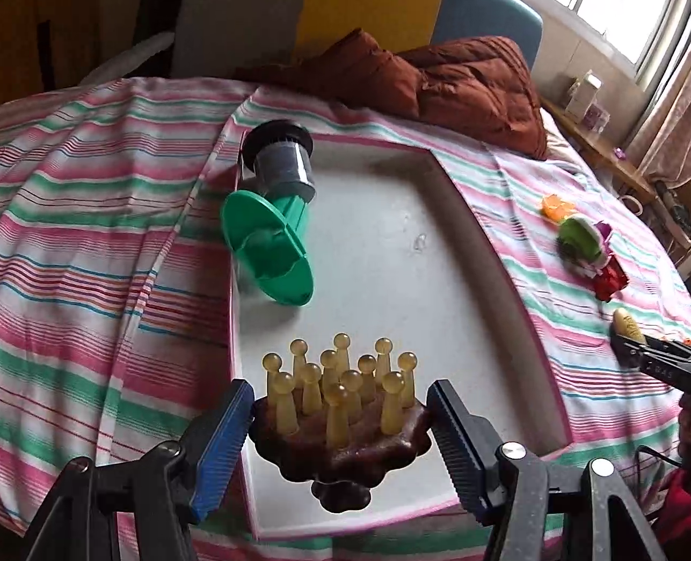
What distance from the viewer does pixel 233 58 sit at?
780 millimetres

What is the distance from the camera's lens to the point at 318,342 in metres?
0.191

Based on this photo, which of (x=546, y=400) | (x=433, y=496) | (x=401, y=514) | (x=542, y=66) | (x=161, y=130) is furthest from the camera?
(x=542, y=66)

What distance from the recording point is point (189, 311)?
18.5cm

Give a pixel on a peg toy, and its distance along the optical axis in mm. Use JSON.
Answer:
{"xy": [342, 430], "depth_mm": 86}

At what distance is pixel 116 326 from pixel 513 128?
1.946 feet

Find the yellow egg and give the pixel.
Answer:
(627, 325)

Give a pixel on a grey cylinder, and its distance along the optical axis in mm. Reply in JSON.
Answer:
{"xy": [282, 156], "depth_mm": 225}

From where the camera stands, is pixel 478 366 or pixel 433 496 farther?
pixel 478 366

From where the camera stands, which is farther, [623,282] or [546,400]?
[623,282]

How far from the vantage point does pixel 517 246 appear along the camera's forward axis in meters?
0.318

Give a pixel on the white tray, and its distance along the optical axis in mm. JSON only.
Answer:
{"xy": [400, 268], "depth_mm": 241}

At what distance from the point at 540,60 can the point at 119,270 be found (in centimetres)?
157.7

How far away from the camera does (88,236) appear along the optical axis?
20.2 cm

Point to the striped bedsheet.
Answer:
(51, 242)

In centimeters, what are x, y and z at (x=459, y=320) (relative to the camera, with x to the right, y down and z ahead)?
(8.1, 2.8, 22.5)

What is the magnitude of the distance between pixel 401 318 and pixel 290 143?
0.496ft

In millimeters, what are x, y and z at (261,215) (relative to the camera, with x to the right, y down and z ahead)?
(-43, -34, 165)

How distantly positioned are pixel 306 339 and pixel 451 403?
0.367 feet

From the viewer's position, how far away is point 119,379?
14.3 cm

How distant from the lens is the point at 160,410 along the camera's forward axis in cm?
14.5

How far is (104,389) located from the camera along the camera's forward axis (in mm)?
138
